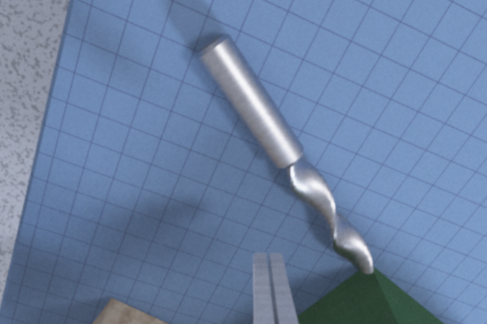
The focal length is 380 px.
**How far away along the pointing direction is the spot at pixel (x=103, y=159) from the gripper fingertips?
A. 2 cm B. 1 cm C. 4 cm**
C

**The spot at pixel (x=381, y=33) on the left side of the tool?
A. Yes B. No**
B

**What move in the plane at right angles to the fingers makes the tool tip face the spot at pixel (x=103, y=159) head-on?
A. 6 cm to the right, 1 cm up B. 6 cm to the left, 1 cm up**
B

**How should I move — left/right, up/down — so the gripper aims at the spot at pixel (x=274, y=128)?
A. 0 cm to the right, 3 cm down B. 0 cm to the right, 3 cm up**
B

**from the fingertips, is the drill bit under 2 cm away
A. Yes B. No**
B

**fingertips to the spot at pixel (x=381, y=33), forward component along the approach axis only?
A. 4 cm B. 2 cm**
A

